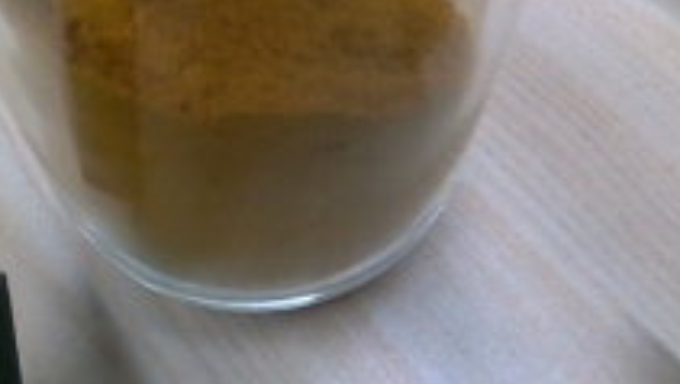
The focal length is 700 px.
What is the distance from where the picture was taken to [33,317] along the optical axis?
118 mm

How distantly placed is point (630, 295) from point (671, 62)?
0.057 m

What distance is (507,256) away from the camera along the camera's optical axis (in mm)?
128

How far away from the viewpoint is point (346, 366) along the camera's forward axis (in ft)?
0.380

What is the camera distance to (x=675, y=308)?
124mm

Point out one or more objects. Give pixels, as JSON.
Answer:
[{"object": "jar", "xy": [259, 75]}]

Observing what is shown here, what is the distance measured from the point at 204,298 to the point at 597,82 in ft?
0.302

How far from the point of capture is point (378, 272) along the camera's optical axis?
0.122 m

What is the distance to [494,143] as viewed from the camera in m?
0.141

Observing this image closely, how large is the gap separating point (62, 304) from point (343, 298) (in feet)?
0.162

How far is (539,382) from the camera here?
11.6 cm

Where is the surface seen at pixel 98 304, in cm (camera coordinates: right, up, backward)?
(-4.3, -2.0, -12.0)

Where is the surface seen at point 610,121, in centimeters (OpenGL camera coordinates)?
(5.4, 1.4, -14.5)

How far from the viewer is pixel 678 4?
0.163 meters
